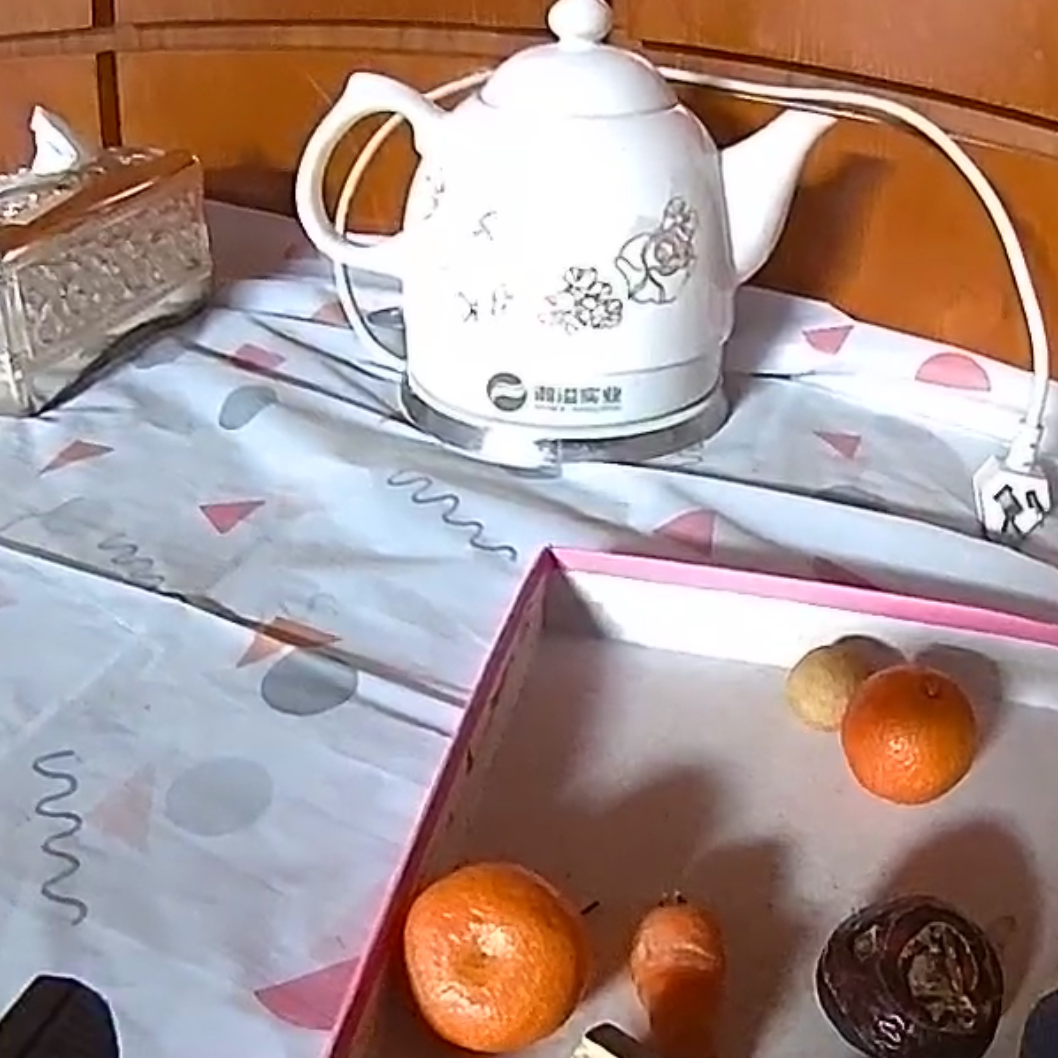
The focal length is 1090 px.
If you cropped inward from the left edge of this photo, which would be cut off first, the dark round fruit at [913, 991] or the white kettle?
the white kettle
Would a person facing the camera see the white kettle to the left of the dark round fruit at [913, 991]?
no
